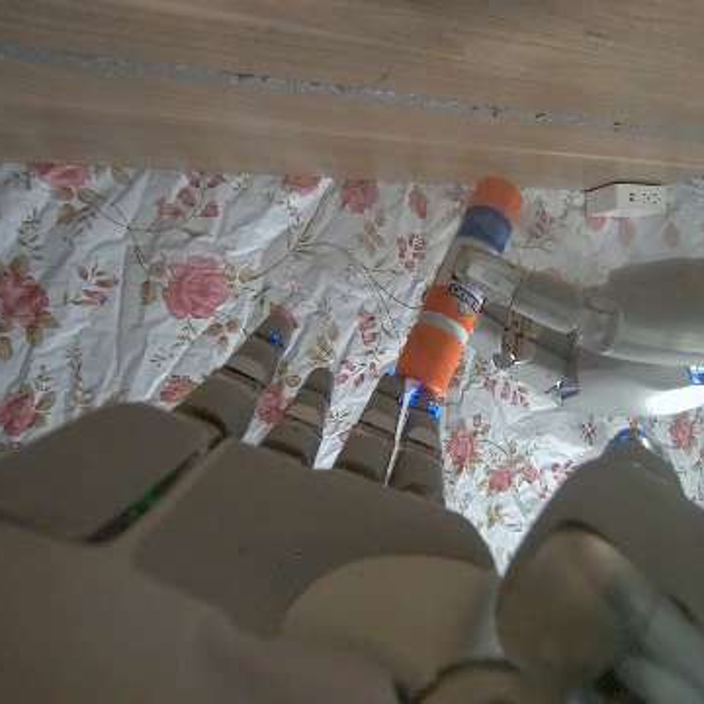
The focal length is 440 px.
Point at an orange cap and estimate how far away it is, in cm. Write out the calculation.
Pixel: (497, 194)
Opposite edges: (475, 187), (520, 207)
Apparent size = sqrt((520 - 475)^2 + (207 - 187)^2) = 49 px
Real size: about 2.5 cm
Distance from the camera = focal length * real size / apparent size = 440 * 2.5 / 49 = 22.4 cm
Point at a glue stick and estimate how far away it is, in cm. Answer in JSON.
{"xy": [440, 333], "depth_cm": 20.3}
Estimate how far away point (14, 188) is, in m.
0.504
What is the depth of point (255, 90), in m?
0.374
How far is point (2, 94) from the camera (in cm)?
35.3
